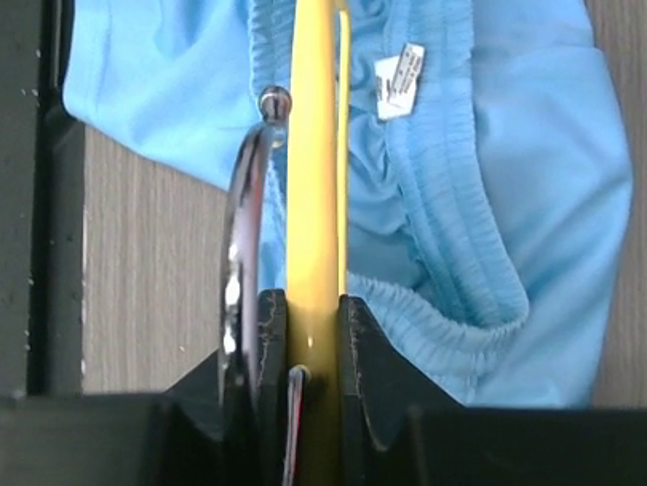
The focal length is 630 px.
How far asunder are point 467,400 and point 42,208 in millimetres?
258

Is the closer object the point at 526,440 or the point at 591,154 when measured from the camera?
the point at 526,440

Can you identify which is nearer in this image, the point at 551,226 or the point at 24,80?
the point at 551,226

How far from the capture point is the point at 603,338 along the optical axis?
0.327 meters

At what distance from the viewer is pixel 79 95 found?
1.131ft

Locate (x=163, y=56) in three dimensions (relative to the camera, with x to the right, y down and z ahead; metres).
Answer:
(-0.088, -0.102, 0.342)

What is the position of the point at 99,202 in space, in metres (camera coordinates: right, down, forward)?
(-0.127, -0.023, 0.355)

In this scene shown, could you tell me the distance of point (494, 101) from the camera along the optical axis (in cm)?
30.4

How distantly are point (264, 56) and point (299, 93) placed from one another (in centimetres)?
15.8

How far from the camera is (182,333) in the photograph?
35.3cm

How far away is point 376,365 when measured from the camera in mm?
98

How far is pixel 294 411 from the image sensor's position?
0.107 m

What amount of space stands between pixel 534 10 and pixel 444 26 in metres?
0.067

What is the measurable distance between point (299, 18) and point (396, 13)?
154mm

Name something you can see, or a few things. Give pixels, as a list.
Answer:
- hanger [318, 93]

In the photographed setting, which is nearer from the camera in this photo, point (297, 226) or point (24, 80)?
point (297, 226)

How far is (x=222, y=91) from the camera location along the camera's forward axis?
13.17 inches

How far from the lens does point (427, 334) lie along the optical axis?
0.891 ft
